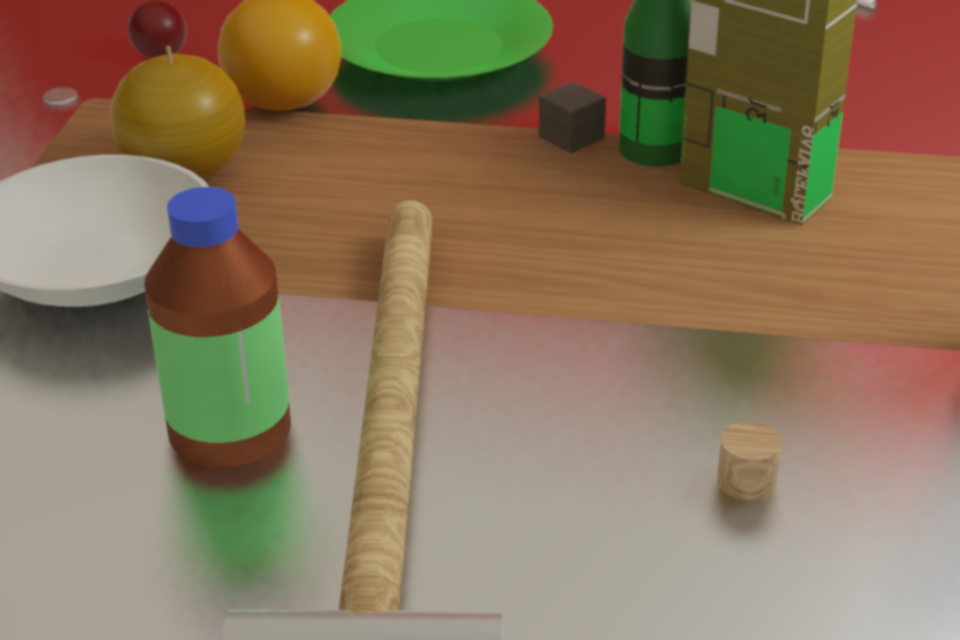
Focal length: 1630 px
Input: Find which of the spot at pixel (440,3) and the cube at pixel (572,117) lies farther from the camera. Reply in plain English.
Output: The spot at pixel (440,3) is further away.
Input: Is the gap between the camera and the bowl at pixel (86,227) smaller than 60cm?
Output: no
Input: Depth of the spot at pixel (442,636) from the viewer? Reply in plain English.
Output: The depth is 64.0cm.
